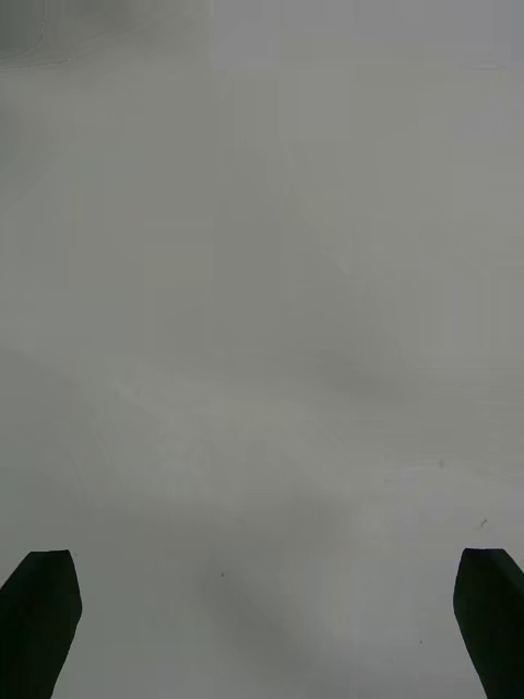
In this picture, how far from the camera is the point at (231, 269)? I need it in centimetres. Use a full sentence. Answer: Looking through the camera, the point at (231, 269) is about 16.5 cm away.
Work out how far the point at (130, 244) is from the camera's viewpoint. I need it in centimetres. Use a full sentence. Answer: The camera is separated from the point at (130, 244) by 17.3 cm.
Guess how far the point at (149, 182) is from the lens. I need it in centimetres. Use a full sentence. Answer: In this image, the depth of the point at (149, 182) is roughly 17.1 cm.
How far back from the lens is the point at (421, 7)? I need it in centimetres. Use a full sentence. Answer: The z-distance from the camera to the point at (421, 7) is 14.8 cm.
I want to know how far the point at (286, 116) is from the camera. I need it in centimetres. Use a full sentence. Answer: The depth of the point at (286, 116) is 15.9 cm.
